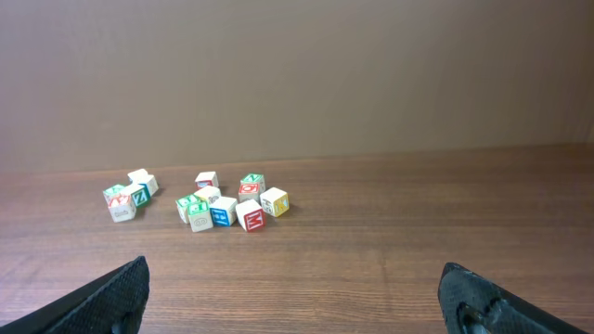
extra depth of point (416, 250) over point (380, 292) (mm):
51
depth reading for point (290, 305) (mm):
308
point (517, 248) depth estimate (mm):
349
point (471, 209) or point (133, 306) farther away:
point (471, 209)
